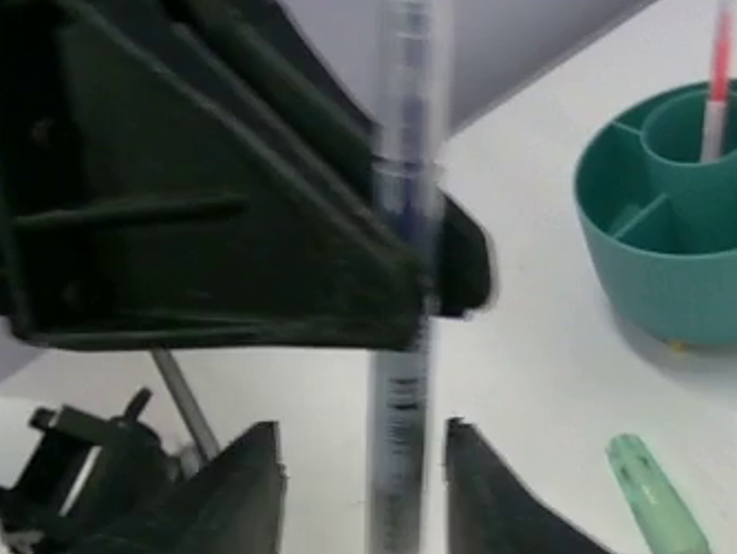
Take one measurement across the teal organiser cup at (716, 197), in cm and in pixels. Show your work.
True size ≈ 14.7 cm
Edge pixels: (703, 85), (734, 346)
Apparent size = √((734 − 703)² + (346 − 85)²) = 263 px
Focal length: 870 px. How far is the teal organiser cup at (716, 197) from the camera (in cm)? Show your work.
Depth = focal length × true size ÷ apparent size = 870 × 14.7 ÷ 263 = 48.6 cm
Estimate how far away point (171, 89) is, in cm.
13.9
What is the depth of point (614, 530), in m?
0.46
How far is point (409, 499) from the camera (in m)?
0.15
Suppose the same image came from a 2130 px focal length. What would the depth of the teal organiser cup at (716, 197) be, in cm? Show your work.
Depth = focal length × true size ÷ apparent size = 2130 × 14.7 ÷ 263 = 119.1 cm
